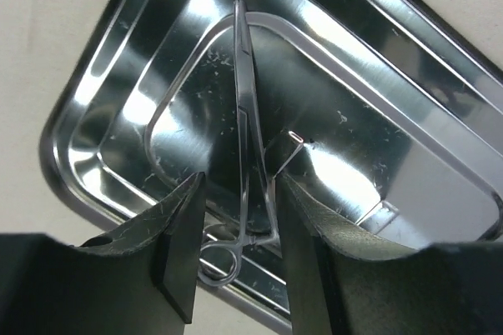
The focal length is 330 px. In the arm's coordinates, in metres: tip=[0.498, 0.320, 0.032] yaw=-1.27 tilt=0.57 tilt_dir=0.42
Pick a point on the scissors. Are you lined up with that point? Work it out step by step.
Scissors: at (248, 118)
Going straight down, the gripper lands at: (241, 173)
Offset right in the picture ≈ 0.003 m
Offset up in the picture ≈ 0.027 m
Picture right, in the arm's axes = (cos(yaw), sin(yaw)) = (cos(-1.27), sin(-1.27)) = (0.296, -0.955)
Picture up, in the arm's axes = (-sin(yaw), cos(yaw)) = (0.955, 0.296)
Move = offset right · picture right + offset up · picture up = 0.003 · (0.296, -0.955) + 0.027 · (0.955, 0.296) = (0.027, 0.005) m
Goal = tip + move = (0.498, 0.320) + (0.027, 0.005) = (0.525, 0.325) m
Length of the move = √(0.027² + 0.005²) = 0.027 m
Lined up (within 0.02 m)? 0.027 ≥ 0.02, so no
